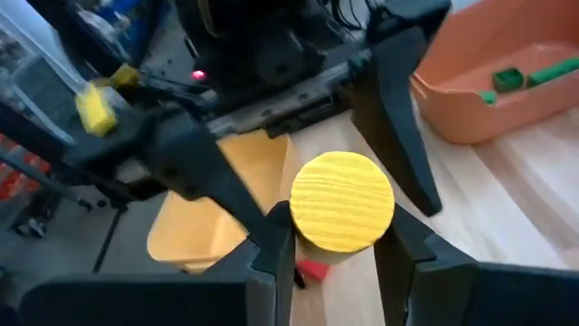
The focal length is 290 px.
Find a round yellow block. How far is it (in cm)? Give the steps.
Location: (342, 195)
Edges: (289, 202), (393, 202)
Size in the image = 393 - 289 = 104 px
Real size ≈ 3.0 cm
Distance from the camera = focal length * real size / size in the image = 290 * 3.0 / 104 = 8.4 cm
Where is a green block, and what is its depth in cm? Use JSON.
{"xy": [507, 78], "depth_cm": 45.8}
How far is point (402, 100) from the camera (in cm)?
13.5
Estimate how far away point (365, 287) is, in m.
0.371
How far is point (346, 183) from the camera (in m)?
0.086
